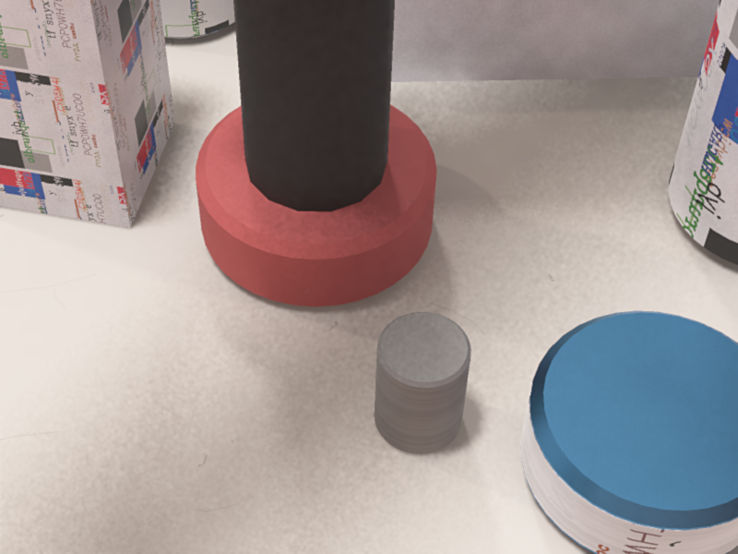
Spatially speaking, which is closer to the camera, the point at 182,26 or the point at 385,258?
the point at 385,258

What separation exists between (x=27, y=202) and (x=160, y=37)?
0.083 m

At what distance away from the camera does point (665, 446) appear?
0.416m

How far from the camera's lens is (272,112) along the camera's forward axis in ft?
1.458

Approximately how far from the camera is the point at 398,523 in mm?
435

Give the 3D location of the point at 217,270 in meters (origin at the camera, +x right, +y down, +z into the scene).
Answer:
(-0.058, -0.002, 0.504)

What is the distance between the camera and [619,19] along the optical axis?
0.554 metres

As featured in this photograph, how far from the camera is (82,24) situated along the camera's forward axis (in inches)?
17.28

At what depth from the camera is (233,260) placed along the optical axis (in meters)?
0.485

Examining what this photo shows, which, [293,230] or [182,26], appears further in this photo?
[182,26]

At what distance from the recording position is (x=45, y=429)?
45.6cm

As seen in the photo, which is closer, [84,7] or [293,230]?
[84,7]

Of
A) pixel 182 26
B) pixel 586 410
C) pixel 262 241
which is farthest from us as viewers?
pixel 182 26

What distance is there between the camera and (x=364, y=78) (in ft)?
1.429

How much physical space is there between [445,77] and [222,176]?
0.133 m

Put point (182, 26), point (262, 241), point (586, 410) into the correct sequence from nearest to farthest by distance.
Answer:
point (586, 410) < point (262, 241) < point (182, 26)

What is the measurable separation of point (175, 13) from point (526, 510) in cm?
27.1

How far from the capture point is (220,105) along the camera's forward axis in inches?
22.15

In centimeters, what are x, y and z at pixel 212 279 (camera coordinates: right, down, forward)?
(-6.0, 0.1, 50.1)

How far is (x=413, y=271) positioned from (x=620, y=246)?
0.272 ft

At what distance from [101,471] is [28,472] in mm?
25

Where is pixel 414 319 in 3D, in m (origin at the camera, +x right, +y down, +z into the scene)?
(0.015, 0.014, 0.437)

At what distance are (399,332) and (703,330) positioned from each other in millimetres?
104
